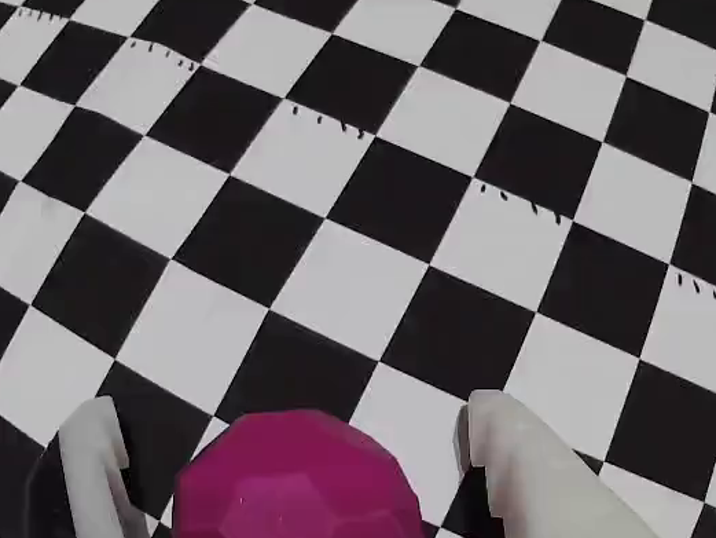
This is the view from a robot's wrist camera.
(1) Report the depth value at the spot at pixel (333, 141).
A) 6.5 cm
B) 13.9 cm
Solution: B)
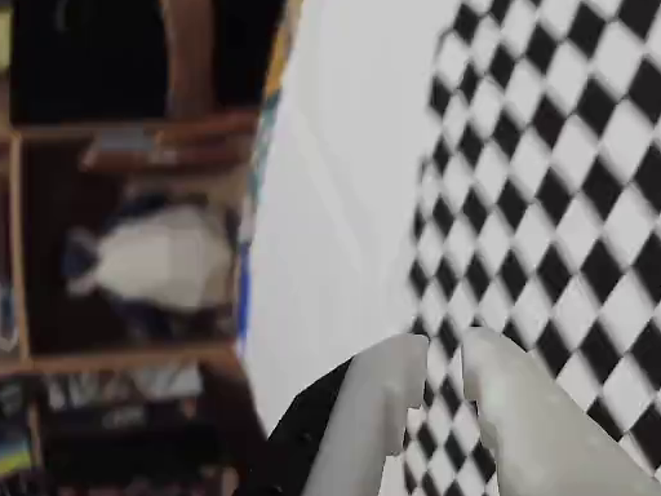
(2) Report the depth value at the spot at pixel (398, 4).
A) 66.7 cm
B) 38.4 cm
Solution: B)
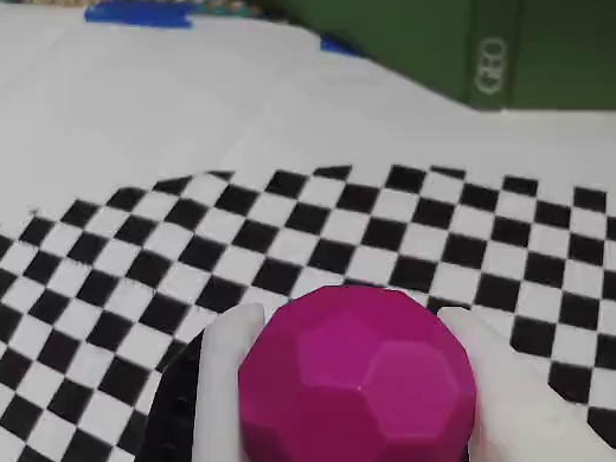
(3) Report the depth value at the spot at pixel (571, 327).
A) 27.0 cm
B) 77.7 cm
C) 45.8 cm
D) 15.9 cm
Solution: A)
